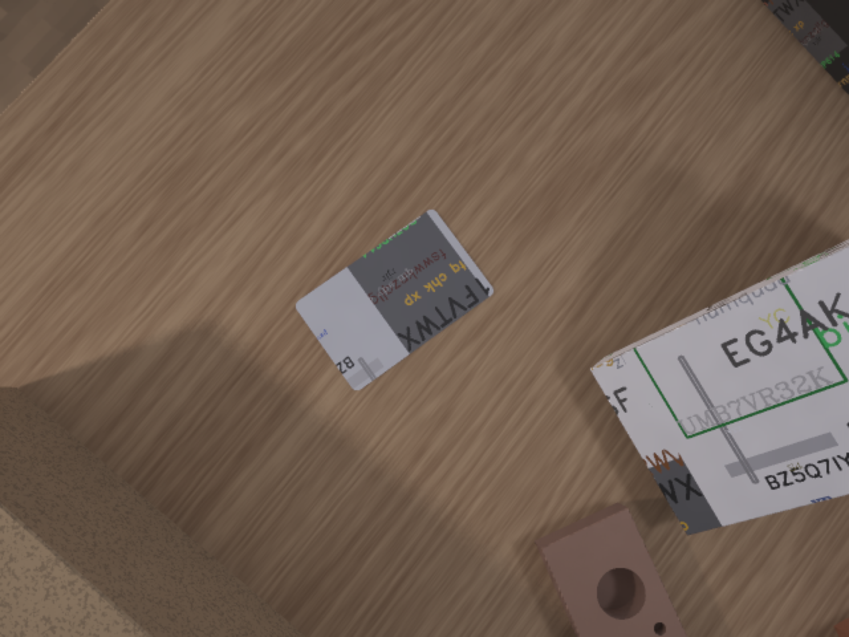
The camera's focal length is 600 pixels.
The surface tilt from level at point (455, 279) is 0°.
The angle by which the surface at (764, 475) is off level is 40°.
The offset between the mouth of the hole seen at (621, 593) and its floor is 0.013 m.
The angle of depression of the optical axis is 83°.
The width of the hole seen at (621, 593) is 0.022 m.
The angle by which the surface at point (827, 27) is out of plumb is 0°.
